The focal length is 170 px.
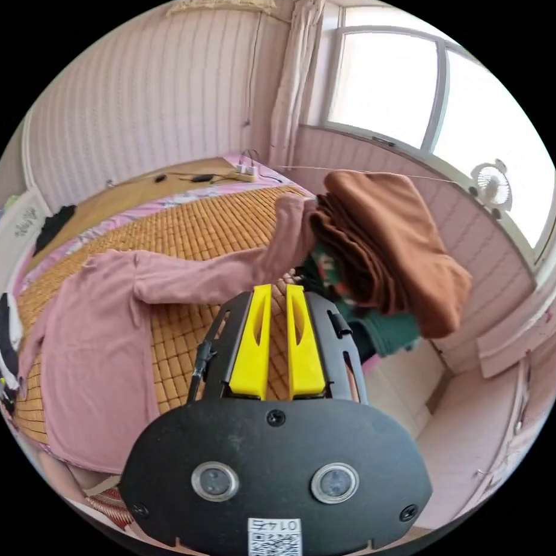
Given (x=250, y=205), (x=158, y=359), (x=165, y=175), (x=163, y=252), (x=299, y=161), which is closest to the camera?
(x=158, y=359)

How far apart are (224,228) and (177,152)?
1372 mm

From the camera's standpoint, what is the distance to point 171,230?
50.1 centimetres

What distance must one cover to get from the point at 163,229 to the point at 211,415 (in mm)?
644

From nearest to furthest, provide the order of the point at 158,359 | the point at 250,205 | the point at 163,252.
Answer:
the point at 158,359 → the point at 163,252 → the point at 250,205

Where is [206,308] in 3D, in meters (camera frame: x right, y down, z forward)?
(-0.147, 0.062, 0.324)

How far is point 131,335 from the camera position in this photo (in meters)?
0.249

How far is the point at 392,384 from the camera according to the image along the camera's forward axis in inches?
27.48

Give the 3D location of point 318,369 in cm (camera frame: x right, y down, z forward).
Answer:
(1.7, 3.8, 6.3)

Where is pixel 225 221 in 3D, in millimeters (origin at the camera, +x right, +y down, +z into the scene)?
(-180, -196, 549)

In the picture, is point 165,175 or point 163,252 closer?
point 163,252

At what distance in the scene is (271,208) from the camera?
63.4cm

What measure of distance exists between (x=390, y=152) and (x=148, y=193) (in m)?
1.492

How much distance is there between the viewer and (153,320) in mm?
290

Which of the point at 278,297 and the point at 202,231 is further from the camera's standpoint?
the point at 202,231

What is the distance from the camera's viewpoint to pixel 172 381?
0.729 ft

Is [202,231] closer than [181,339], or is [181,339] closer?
[181,339]

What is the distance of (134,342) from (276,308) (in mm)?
300

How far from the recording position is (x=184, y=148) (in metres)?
1.130

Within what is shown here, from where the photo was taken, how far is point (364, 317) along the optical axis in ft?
0.619

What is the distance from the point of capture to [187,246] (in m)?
0.452

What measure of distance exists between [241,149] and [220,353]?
1.887 m

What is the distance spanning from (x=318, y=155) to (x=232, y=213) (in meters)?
1.101
